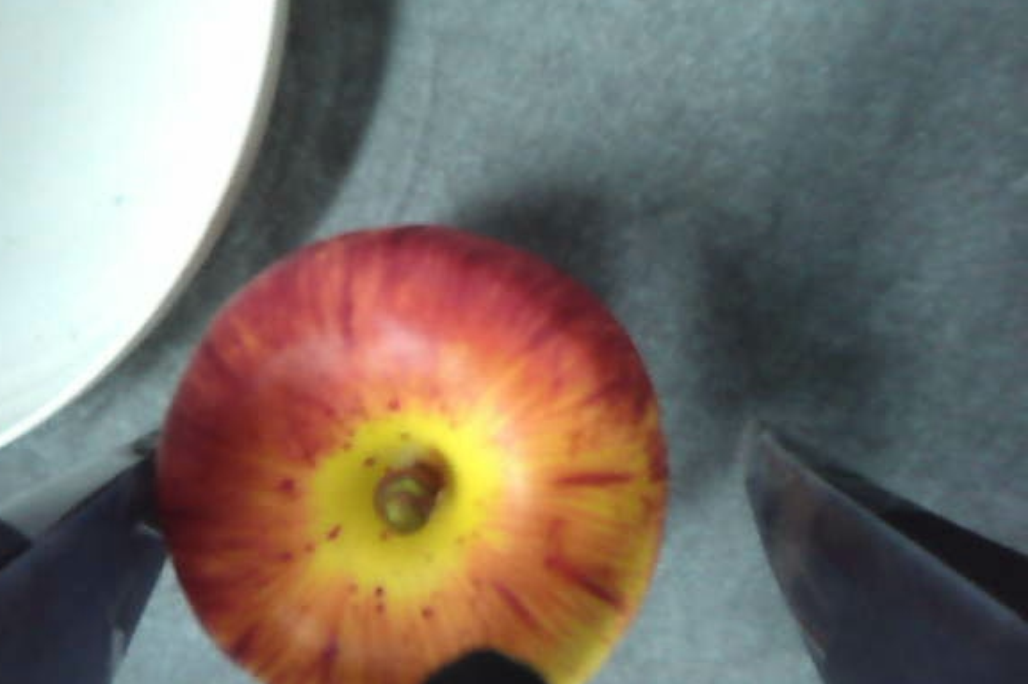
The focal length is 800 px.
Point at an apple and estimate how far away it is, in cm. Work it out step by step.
Location: (414, 472)
Endpoints: (158, 495), (664, 447)
Size in pixels = √((664 - 158)² + (495 - 447)²) = 508 px
True size ≈ 6.4 cm
Distance = focal length × true size / size in pixels = 800 × 6.4 / 508 = 10.1 cm
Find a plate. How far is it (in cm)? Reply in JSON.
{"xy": [50, 132], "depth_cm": 18.0}
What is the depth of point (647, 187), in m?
0.153
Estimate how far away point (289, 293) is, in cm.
10.1
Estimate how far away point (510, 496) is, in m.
0.094
